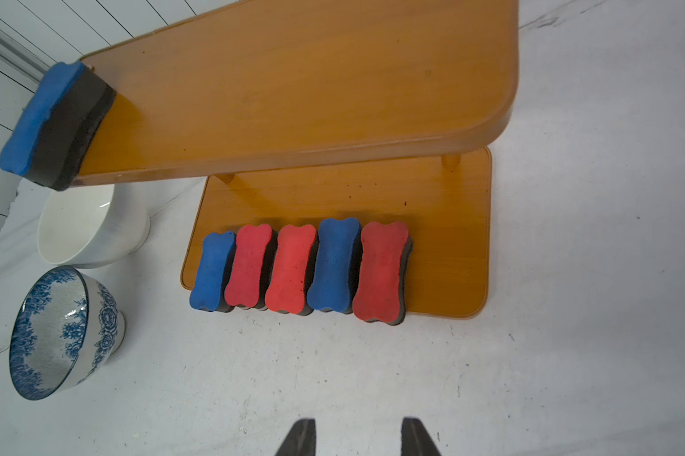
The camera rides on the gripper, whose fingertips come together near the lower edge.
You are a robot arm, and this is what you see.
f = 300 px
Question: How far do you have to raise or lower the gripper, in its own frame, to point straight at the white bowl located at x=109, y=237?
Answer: It's 2.5 cm down in the gripper's frame.

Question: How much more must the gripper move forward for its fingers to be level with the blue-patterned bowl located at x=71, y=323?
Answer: I'd say 21.2 cm.

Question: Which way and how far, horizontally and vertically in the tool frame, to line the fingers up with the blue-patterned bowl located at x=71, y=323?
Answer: Move 32.9 cm left and 11.9 cm down.

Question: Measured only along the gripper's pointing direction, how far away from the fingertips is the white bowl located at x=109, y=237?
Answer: 22.4 cm ahead.

